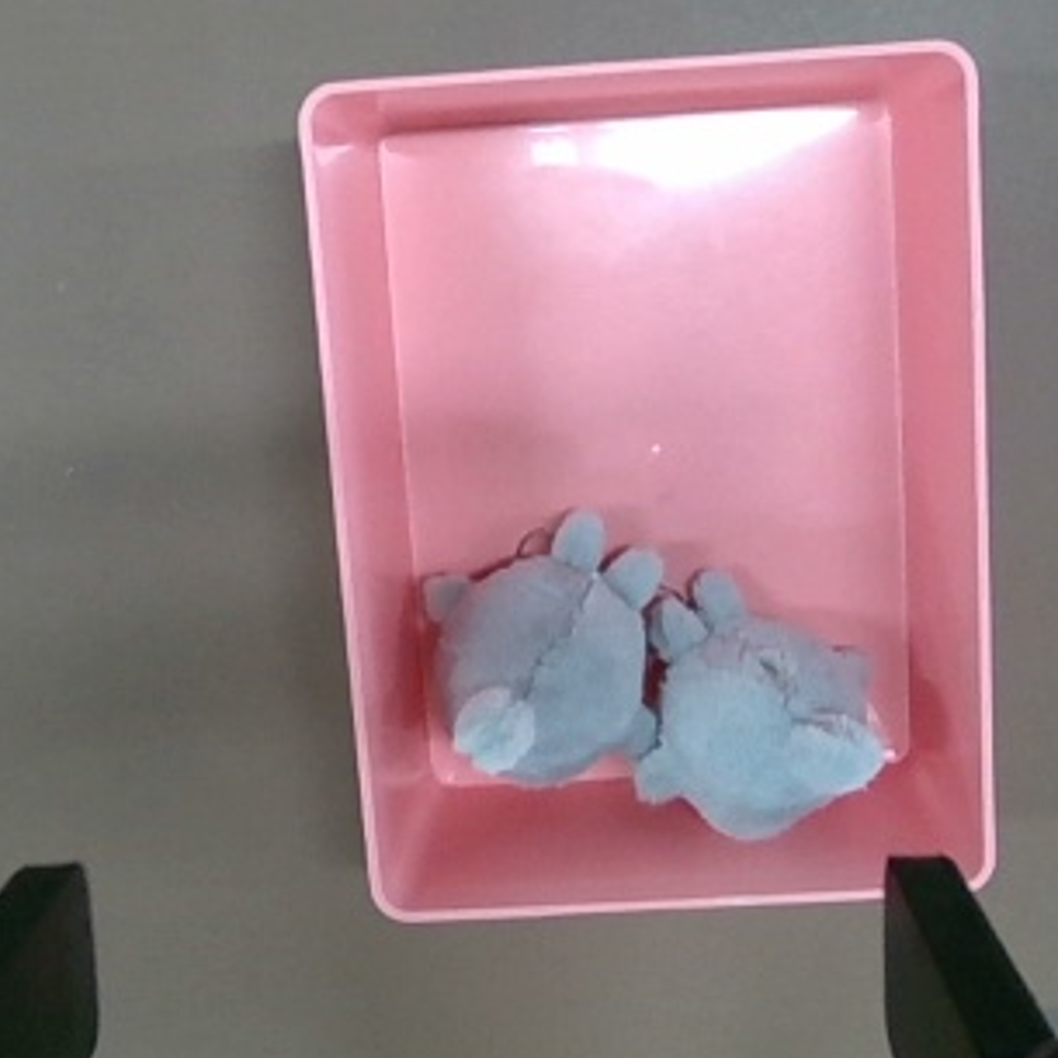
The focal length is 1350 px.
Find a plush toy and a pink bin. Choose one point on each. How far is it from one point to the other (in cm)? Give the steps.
Plush toy: at (542, 650), depth: about 54.0 cm
Pink bin: at (674, 293), depth: about 58.2 cm
Difference in the image plane: about 15.7 cm
Depth difference = 58.2 - 54.0 = 4.2 cm
Total distance = sqrt(difference in the image plane^2 + depth difference^2) = sqrt(15.7^2 + 4.2^2) = 16.3 cm
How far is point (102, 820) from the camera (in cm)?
62.4
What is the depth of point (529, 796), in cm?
60.9
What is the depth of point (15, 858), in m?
0.63
